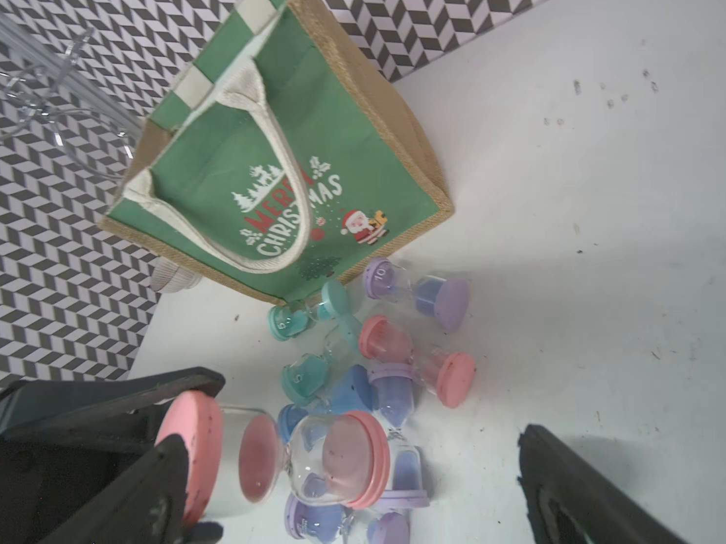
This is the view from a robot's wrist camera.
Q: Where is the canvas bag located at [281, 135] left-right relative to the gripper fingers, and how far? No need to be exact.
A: Left by 4 centimetres.
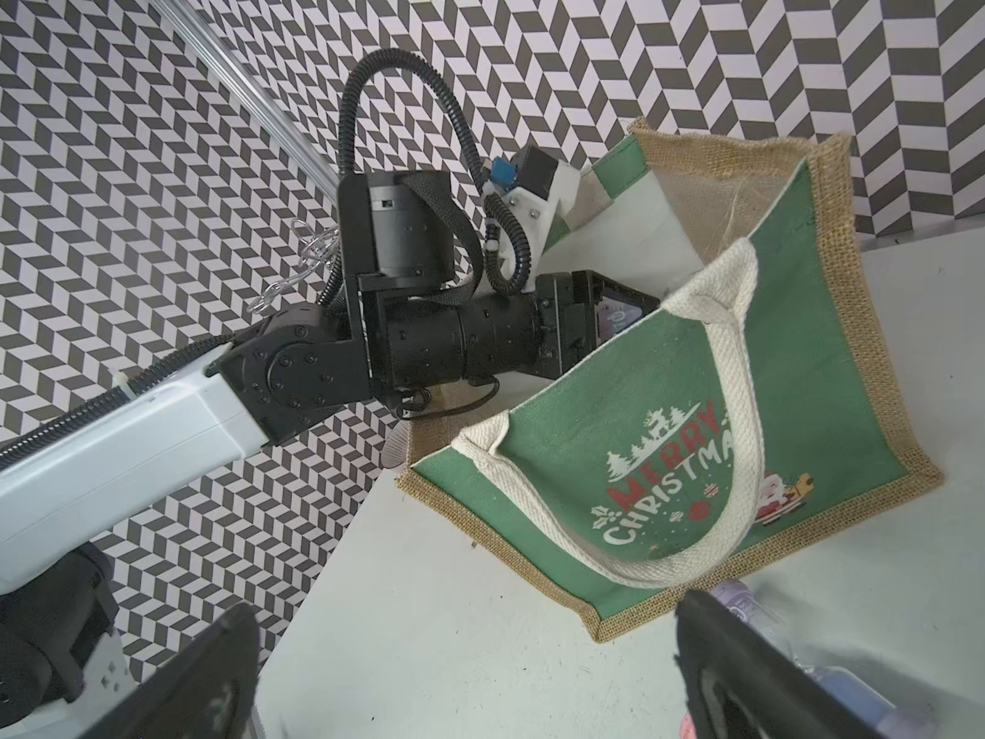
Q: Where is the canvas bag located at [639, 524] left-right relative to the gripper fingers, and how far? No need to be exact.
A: Right by 12 centimetres.
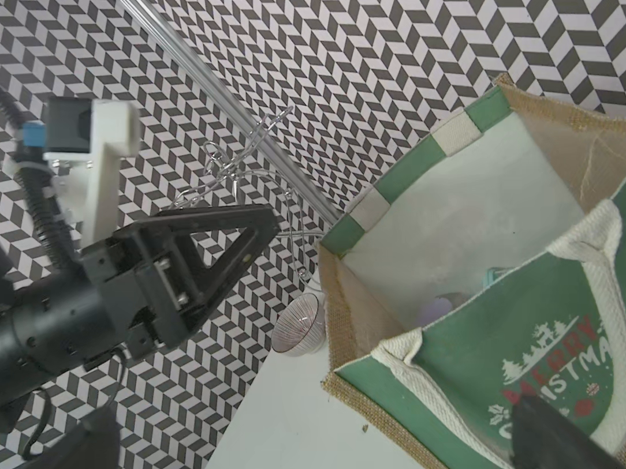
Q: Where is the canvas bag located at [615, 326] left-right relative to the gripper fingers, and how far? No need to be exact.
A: Right by 17 centimetres.
